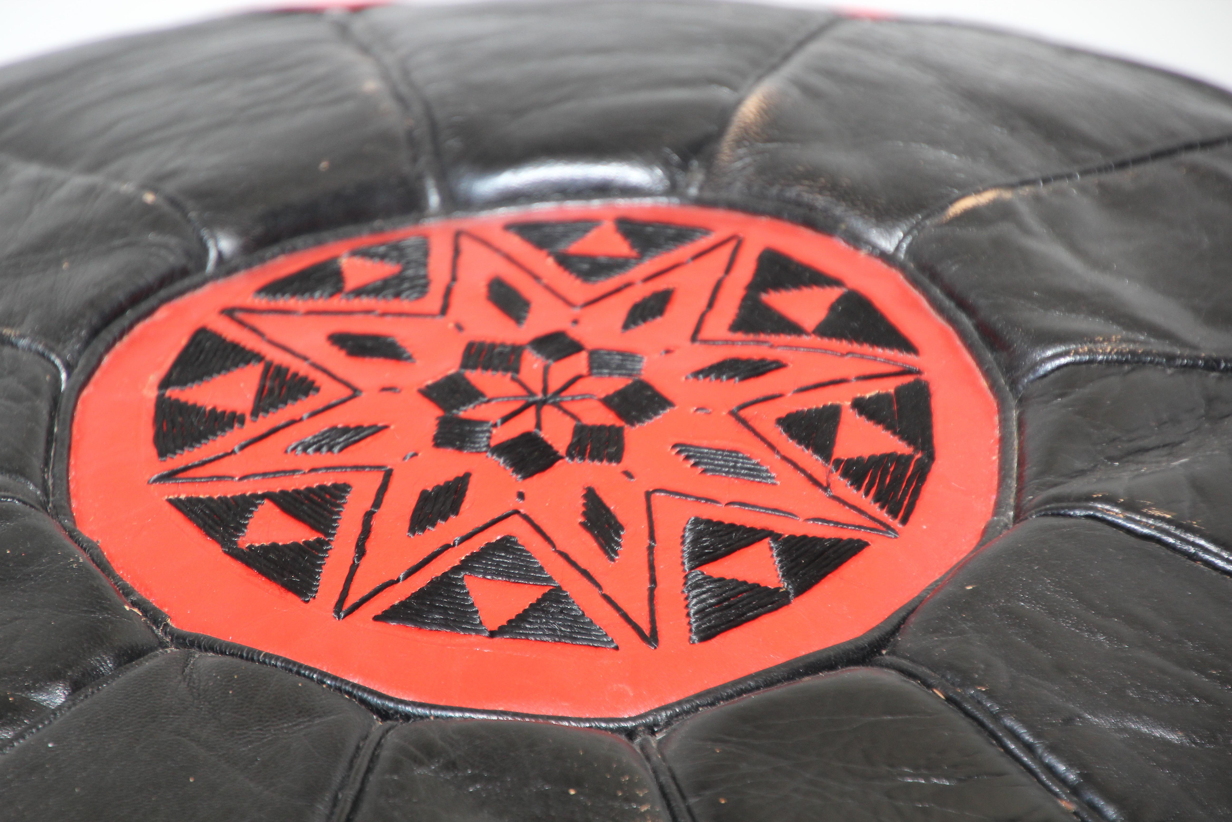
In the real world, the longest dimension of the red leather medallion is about 8.1in.
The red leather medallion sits 14.4in from the camera.
